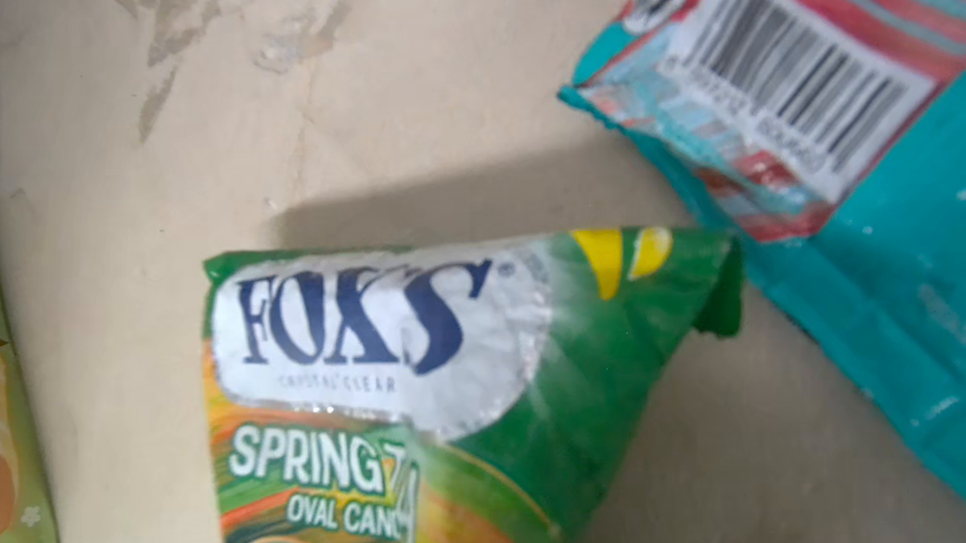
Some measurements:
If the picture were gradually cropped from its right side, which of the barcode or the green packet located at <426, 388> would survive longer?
the green packet

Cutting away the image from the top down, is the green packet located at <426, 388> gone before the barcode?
no

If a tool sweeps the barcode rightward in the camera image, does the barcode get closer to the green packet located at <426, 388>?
no

